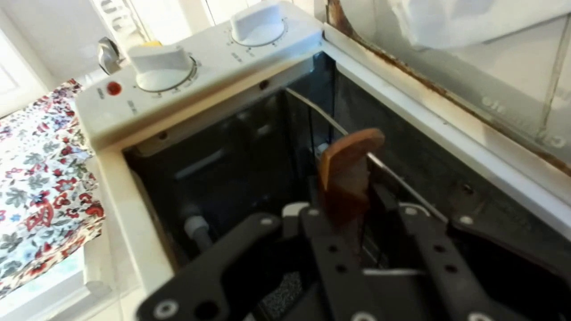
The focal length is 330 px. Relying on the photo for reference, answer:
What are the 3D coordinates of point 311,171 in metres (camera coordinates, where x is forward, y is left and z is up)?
(0.318, -0.024, -0.010)

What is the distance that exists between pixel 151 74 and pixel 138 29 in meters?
1.137

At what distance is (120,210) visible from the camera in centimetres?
16.9

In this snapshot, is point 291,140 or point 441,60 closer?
point 441,60

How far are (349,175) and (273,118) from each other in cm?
11.7

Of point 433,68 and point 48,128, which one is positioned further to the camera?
point 48,128

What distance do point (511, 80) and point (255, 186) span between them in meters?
0.200

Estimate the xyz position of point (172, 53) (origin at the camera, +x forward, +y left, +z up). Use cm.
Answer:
(21.4, 7.5, 7.0)

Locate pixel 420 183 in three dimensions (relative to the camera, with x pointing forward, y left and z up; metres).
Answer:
(0.242, -0.099, -0.016)

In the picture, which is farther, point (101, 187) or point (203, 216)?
point (101, 187)

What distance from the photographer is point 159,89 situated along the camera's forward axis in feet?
0.691

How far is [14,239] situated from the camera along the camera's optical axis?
56.6cm

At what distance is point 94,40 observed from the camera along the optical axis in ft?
4.270

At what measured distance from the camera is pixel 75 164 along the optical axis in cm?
65.1

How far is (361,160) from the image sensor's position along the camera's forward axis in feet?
0.498

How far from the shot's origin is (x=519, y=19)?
0.506ft

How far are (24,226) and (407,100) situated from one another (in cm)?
67.6

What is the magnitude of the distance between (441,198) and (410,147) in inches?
1.63

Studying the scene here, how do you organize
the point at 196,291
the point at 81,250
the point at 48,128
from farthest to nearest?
the point at 48,128
the point at 81,250
the point at 196,291

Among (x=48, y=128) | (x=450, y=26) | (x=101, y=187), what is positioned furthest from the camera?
(x=48, y=128)

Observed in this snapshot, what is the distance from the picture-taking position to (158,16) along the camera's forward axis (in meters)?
0.976

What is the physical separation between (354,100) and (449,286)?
197 millimetres

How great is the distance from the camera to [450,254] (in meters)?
0.094
